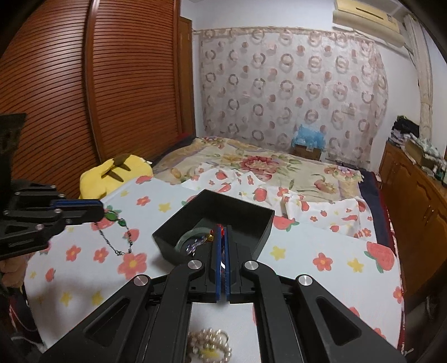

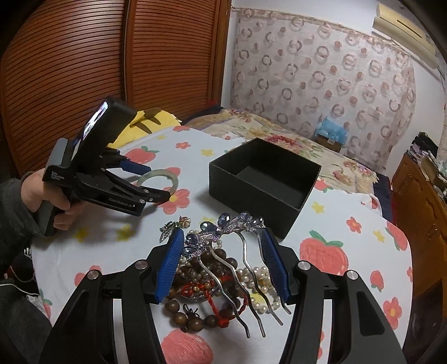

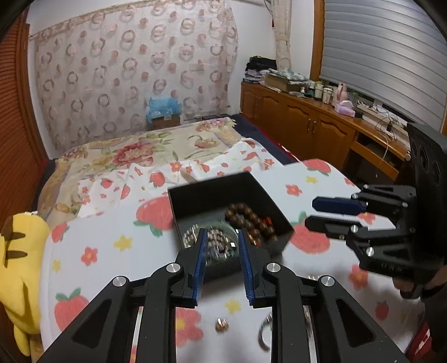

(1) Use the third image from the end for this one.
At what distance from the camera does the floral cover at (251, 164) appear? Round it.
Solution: 1.14 meters.
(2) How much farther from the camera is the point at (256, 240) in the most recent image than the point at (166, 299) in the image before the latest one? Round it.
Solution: 0.08 meters.
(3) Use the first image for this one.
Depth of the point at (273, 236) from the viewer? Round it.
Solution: 0.27 meters.
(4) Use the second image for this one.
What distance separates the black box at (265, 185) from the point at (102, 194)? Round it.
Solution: 0.24 meters.
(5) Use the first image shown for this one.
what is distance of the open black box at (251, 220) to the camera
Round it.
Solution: 0.27 meters.
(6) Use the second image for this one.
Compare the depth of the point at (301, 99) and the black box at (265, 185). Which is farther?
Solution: The point at (301, 99).
